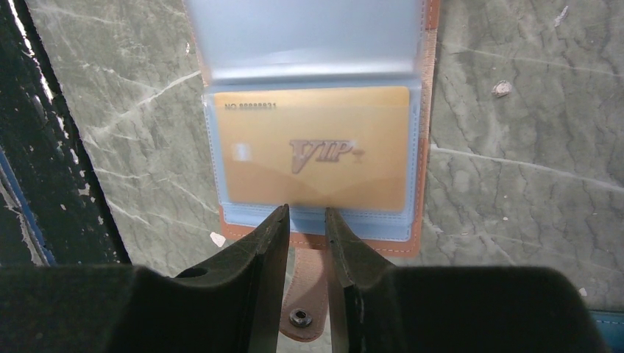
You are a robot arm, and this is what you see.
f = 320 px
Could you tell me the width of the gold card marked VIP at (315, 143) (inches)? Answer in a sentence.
To grasp the gold card marked VIP at (315, 143), the gripper must open about 2.1 in.
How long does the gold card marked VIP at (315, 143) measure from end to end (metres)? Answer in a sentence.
Physically, the gold card marked VIP at (315, 143) is about 0.085 m in length.
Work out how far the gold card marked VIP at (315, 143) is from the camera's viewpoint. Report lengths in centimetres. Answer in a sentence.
From the viewpoint of this photo, the gold card marked VIP at (315, 143) is 14.1 cm away.
